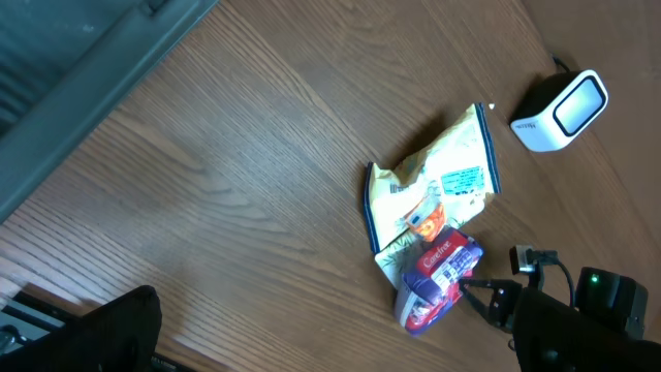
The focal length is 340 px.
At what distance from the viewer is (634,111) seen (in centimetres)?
60.6

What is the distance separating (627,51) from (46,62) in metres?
0.786

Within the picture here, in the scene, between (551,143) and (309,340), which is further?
(551,143)

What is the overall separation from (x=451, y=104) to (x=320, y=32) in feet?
0.774

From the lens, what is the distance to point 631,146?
67.1 centimetres

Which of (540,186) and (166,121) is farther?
(540,186)

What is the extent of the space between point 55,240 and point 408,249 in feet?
1.407

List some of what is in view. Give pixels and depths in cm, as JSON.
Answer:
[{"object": "white barcode scanner", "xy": [559, 111], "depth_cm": 53.4}]

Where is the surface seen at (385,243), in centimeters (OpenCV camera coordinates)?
(7.7, 8.1, 48.6)

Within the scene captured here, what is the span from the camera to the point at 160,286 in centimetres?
38.4

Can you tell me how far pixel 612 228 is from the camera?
2.495 ft

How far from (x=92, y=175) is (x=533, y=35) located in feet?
2.273

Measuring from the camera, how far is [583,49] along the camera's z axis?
1.880 feet

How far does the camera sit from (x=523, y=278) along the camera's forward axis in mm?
635

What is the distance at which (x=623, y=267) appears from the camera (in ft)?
2.627

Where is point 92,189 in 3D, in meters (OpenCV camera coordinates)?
(-0.250, 0.002, 0.346)

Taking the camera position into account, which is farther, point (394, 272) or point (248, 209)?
point (394, 272)

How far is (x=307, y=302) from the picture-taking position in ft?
1.522
